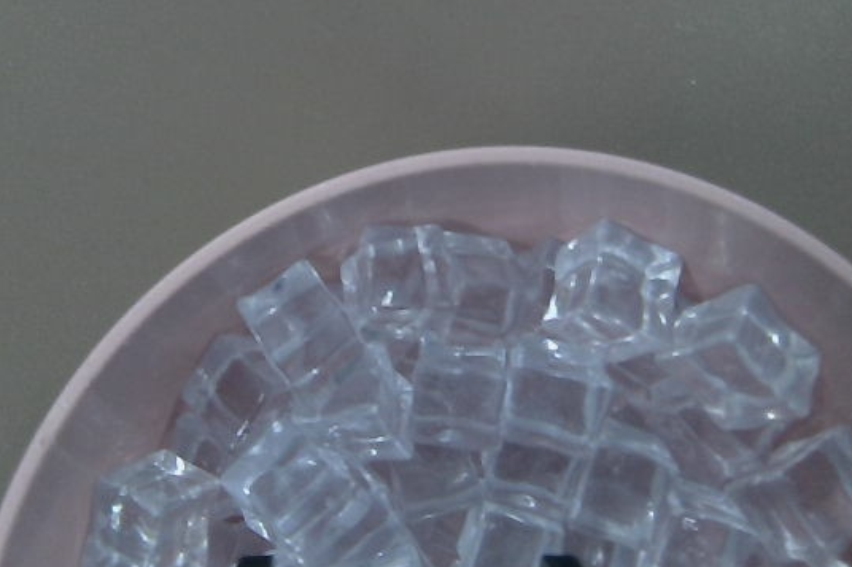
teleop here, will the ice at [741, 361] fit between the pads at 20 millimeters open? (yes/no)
No
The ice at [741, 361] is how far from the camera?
About 16.3 centimeters.
